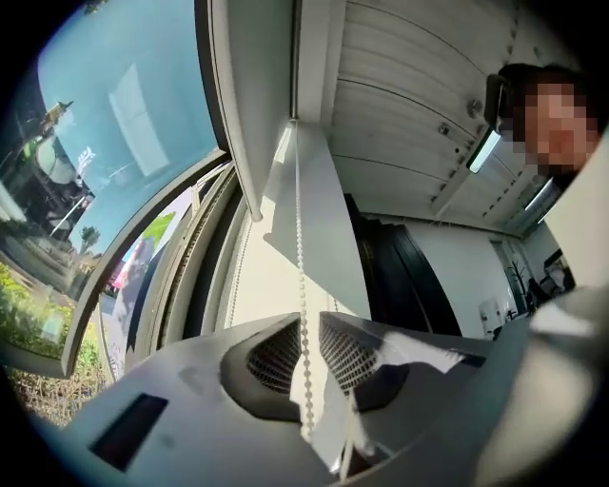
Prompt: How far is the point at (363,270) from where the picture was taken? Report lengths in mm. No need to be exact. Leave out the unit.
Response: 327

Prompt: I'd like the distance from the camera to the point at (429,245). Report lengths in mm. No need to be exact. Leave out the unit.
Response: 1760

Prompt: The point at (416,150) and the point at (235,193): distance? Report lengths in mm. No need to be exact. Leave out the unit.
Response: 1911

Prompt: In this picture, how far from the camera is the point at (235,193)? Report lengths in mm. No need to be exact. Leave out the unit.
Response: 303

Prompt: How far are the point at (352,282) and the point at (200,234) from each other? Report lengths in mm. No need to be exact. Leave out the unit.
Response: 267

